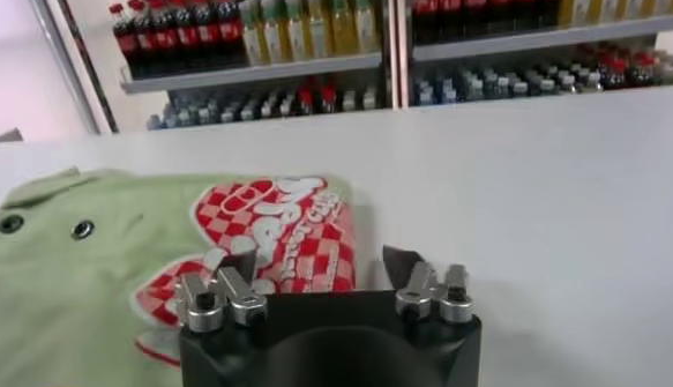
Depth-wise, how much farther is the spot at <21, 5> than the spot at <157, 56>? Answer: 0.49 m farther.
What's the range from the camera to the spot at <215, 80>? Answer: Its depth is about 1.23 m.
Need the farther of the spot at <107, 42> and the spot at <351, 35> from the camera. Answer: The spot at <107, 42>, by depth.
